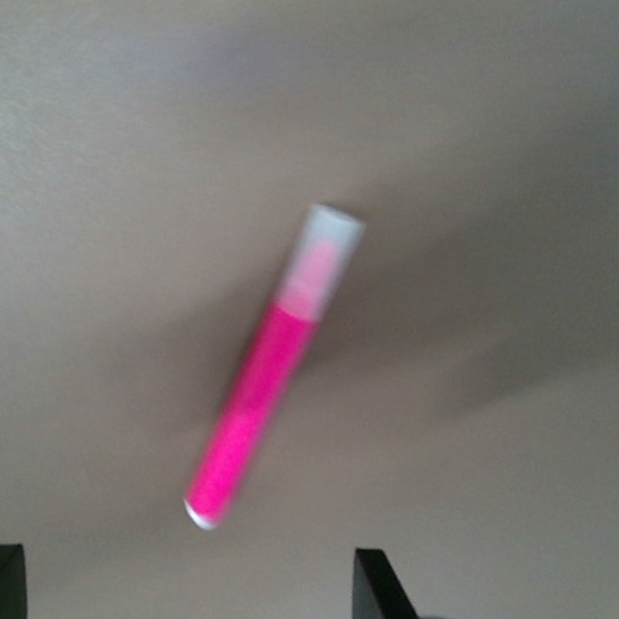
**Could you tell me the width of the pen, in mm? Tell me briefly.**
Edge to edge, the pen spans 17 millimeters.

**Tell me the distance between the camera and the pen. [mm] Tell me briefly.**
Measured from the camera, the pen is 213 millimeters away.

